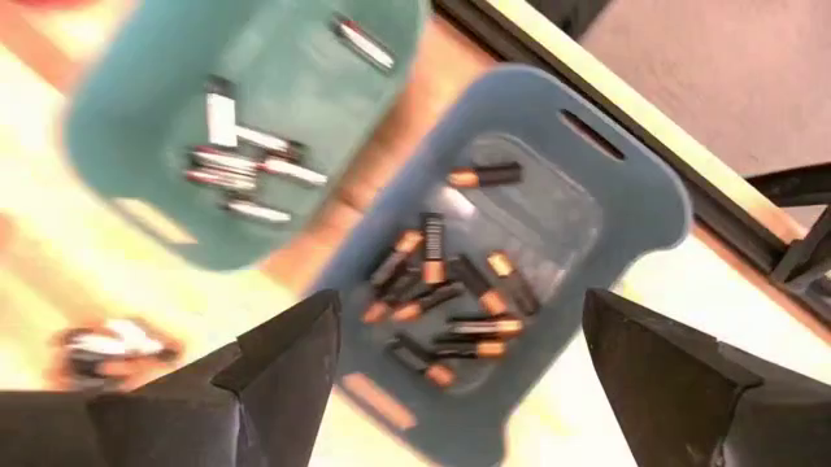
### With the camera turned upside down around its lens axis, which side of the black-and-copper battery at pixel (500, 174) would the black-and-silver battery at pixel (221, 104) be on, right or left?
right

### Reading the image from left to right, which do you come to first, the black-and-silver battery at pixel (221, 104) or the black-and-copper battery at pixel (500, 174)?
the black-and-silver battery

